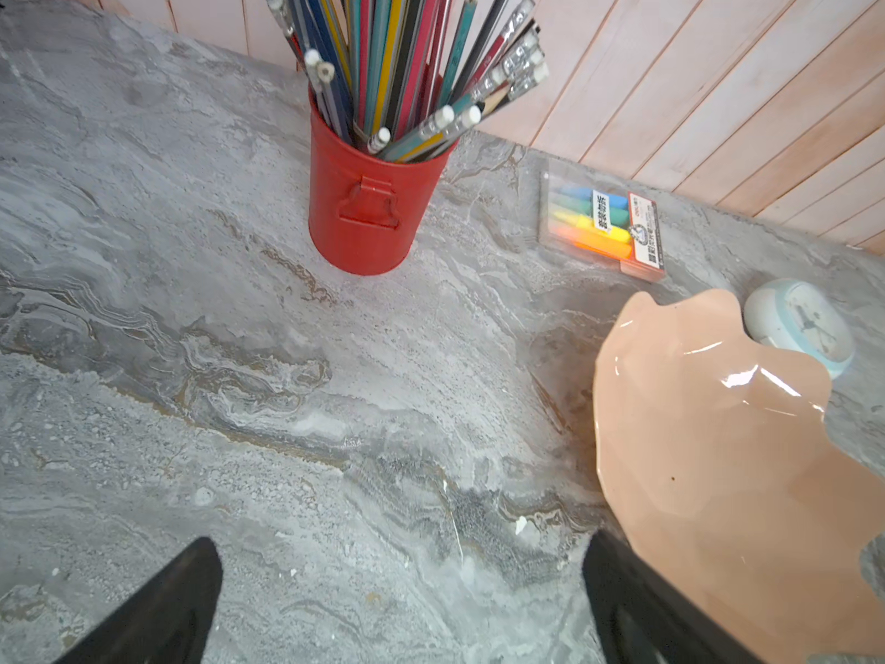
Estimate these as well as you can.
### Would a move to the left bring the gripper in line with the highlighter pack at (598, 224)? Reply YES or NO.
NO

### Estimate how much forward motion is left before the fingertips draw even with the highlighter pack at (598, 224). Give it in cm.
32.3 centimetres from the fingertips.

